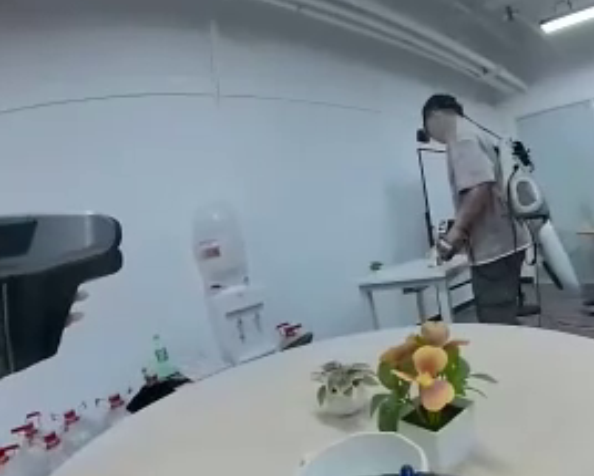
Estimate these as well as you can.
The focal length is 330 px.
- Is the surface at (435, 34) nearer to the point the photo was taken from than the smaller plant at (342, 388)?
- No.
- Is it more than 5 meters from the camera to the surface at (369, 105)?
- No.
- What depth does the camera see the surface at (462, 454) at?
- 26.1 centimeters.
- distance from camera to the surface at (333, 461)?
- 23.6 centimeters.
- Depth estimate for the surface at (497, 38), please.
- 382.0 centimeters.
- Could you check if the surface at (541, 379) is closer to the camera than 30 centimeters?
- No.
